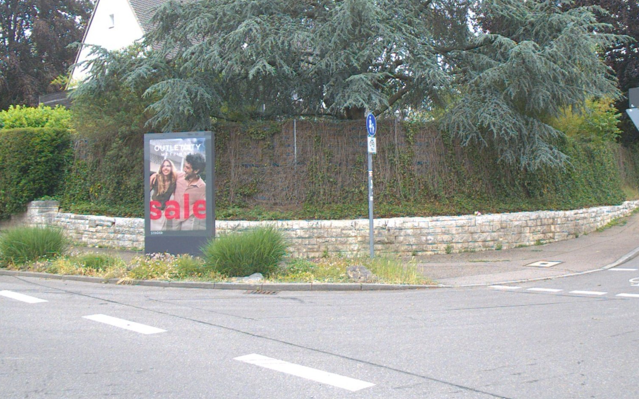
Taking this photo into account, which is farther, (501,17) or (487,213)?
(501,17)

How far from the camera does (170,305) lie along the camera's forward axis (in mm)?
9291

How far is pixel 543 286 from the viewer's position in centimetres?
1107

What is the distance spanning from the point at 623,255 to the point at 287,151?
806 centimetres

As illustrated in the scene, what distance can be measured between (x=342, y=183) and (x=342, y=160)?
56 cm

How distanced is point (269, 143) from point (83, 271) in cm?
619

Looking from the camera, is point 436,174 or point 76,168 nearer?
point 436,174

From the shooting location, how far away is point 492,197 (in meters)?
17.8

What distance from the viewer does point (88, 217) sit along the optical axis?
17.5 metres

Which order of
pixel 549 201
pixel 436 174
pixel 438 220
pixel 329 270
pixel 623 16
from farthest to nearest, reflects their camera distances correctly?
pixel 623 16
pixel 549 201
pixel 436 174
pixel 438 220
pixel 329 270

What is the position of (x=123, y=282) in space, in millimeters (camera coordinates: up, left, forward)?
(-1313, 3256, 11620)

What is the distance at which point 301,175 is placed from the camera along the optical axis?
56.0ft

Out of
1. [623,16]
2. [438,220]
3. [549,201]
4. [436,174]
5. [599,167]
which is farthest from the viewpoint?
[623,16]

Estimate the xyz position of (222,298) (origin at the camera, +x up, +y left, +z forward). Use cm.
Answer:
(-135, 139, 998)

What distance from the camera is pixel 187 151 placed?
13482 millimetres

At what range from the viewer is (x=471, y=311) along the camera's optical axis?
8.55m

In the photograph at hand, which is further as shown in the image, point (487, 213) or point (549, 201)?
point (549, 201)

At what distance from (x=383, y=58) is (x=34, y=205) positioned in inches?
410

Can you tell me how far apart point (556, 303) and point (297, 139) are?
364 inches

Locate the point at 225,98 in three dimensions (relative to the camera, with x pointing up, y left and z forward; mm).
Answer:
(2509, 2436, 17927)

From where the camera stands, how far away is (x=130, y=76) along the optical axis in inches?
659

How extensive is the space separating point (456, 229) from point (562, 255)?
252 cm

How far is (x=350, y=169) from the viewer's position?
17.1 m
